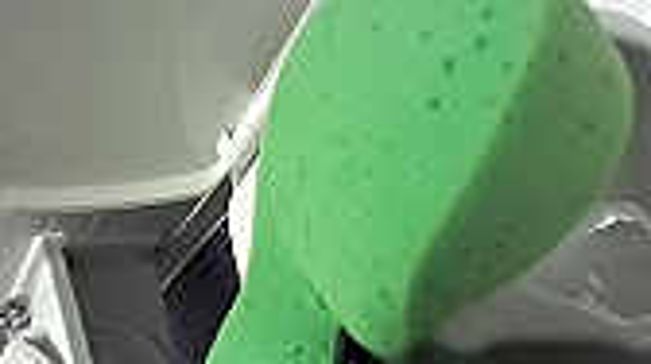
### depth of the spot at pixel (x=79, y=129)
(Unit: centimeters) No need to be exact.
It's roughly 23 cm from the lens.

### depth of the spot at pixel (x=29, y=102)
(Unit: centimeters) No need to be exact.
It's roughly 21 cm from the lens.

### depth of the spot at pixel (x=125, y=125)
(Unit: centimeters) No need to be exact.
It's roughly 24 cm from the lens.

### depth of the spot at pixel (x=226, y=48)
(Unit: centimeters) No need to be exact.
It's roughly 24 cm from the lens.

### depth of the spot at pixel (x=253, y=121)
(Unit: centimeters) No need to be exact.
It's roughly 26 cm from the lens.

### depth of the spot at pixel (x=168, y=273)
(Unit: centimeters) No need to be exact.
It's roughly 110 cm from the lens.

